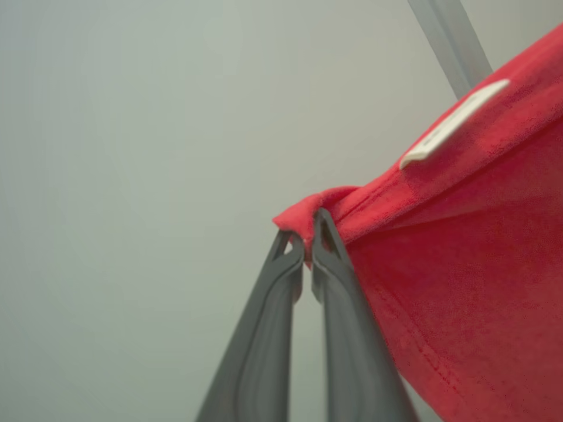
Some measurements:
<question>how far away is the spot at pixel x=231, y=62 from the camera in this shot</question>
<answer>~42.1 cm.</answer>
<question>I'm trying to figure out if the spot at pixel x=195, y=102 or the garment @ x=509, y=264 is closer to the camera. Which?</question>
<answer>The garment @ x=509, y=264.</answer>
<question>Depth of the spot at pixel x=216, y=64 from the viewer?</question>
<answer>~42.1 cm.</answer>
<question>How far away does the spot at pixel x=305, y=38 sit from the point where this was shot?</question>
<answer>~41.5 cm.</answer>
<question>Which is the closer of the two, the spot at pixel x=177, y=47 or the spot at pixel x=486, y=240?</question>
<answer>The spot at pixel x=486, y=240.</answer>
